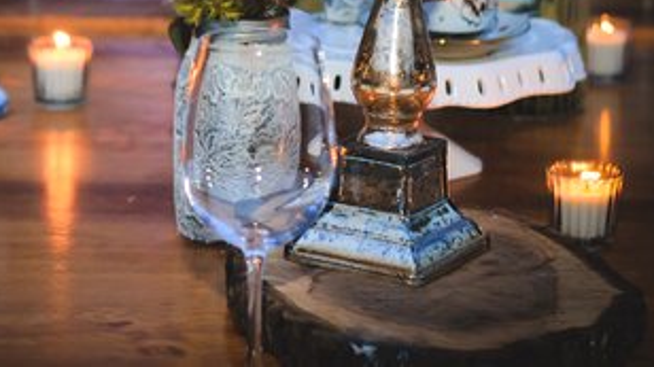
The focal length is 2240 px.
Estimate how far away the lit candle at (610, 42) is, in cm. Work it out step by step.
Edge pixels: (607, 14), (607, 78)
Physical span ≈ 6.1 cm
Span in pixels = 78 - 14 = 64 px
Depth = focal length * physical span / span in pixels = 2240 * 6.1 / 64 = 213.5 cm
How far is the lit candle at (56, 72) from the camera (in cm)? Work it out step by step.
Edge pixels: (60, 29), (60, 105)
Physical span ≈ 6.7 cm
Span in pixels = 105 - 29 = 76 px
Depth = focal length * physical span / span in pixels = 2240 * 6.7 / 76 = 197.5 cm
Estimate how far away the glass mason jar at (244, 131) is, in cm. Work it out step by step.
Edge pixels: (218, 24), (218, 240)
Physical span ≈ 12.7 cm
Span in pixels = 240 - 24 = 216 px
Depth = focal length * physical span / span in pixels = 2240 * 12.7 / 216 = 131.7 cm
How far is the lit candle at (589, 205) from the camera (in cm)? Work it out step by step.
Edge pixels: (584, 160), (584, 242)
Physical span ≈ 5.9 cm
Span in pixels = 242 - 160 = 82 px
Depth = focal length * physical span / span in pixels = 2240 * 5.9 / 82 = 161.2 cm
